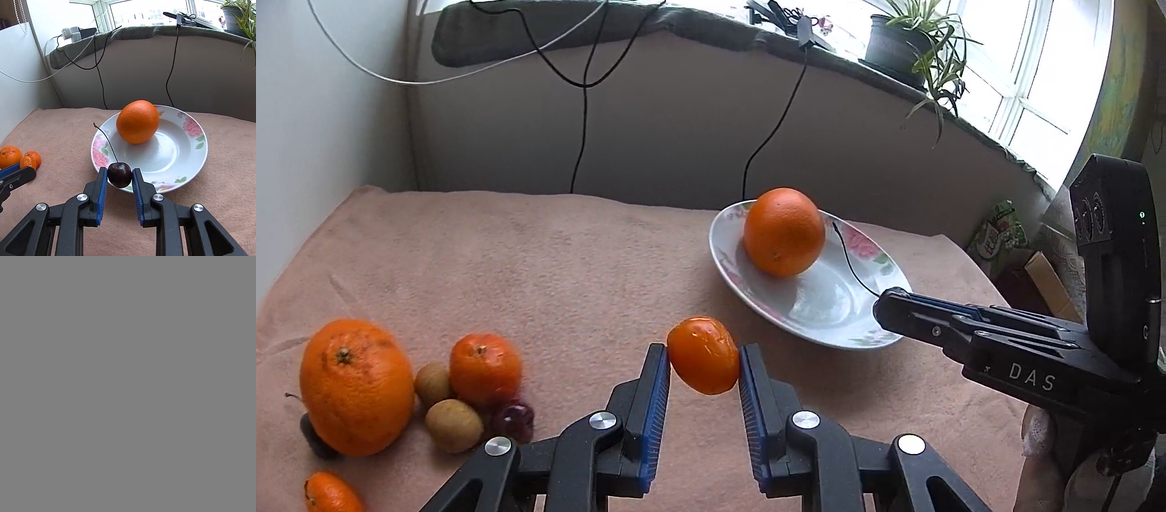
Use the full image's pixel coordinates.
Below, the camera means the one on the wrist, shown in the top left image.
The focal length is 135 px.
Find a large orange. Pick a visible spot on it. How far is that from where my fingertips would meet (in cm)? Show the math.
Where the fingertips would meet: pixel (119, 175), depth ~ 12.9 cm
Large orange: pixel (137, 122), depth ~ 19.2 cm
Forward = object depth - fingertip depth = 19.2 - 12.9 = 6.3 cm
Right of the fingertips ~ 2.7 cm
Down from the fingertips ~ -6.0 cm
Distance = sqrt(forward**2 + right**2 + down**2) = sqrt(6.3**2 + 2.7**2 + (-6.0)**2) = 9.1 cm
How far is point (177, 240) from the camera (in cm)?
4.4
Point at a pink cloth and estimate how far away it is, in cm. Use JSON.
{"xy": [226, 185], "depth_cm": 13.8}
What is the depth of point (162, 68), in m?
0.335
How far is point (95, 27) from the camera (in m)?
0.823
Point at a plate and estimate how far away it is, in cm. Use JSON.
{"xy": [174, 153], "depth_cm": 19.9}
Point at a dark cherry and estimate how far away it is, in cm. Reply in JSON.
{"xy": [119, 178], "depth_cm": 11.3}
